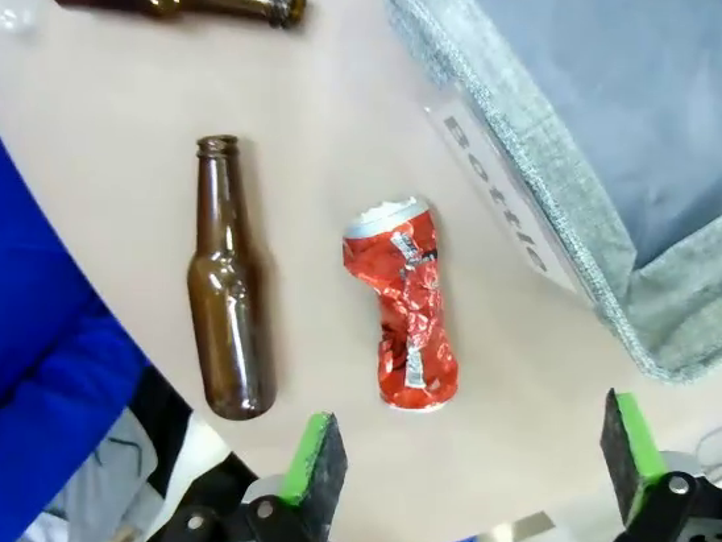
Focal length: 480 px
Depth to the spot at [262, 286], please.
0.338 m
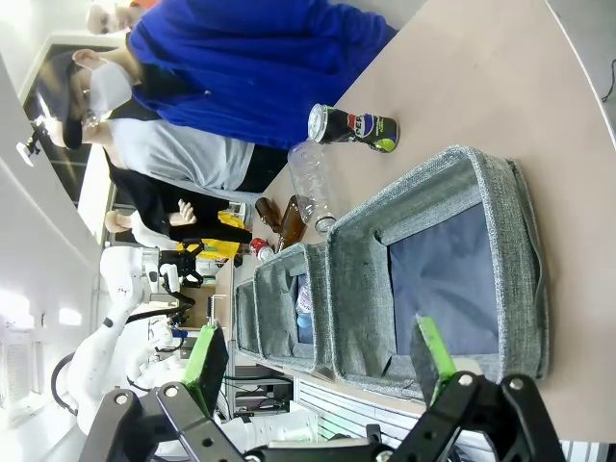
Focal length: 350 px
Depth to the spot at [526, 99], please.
0.295 m
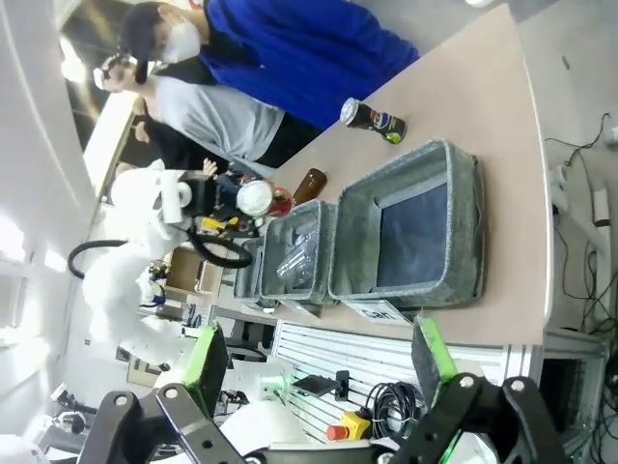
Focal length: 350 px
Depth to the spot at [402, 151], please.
0.688 m
